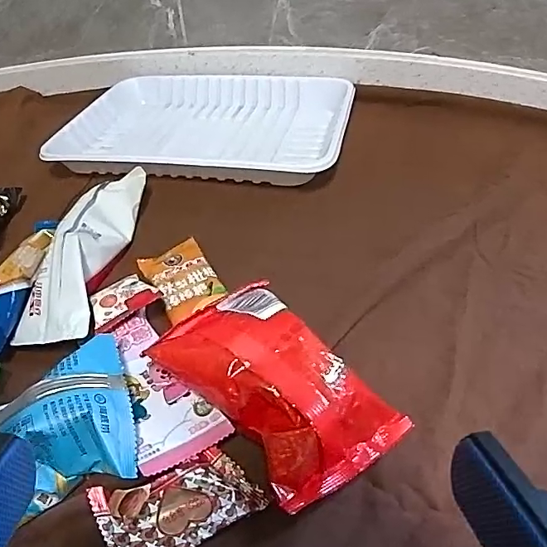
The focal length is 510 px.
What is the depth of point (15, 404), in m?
0.228
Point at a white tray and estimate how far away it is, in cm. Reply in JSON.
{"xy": [273, 129], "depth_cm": 48.0}
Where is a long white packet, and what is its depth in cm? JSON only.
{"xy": [89, 238], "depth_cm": 33.8}
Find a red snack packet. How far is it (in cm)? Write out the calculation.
Position in the image: (246, 354)
Opposite edges: (207, 306), (356, 475)
Size in the image = √((356 − 207)² + (475 − 306)²) = 225 px
Physical size ≈ 10.7 cm
Distance = focal length × physical size ÷ size in the image = 510 × 10.7 ÷ 225 = 24.3 cm
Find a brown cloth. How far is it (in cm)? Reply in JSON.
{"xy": [527, 275], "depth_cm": 31.6}
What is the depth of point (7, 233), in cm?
41.1
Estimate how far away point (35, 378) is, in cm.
28.7
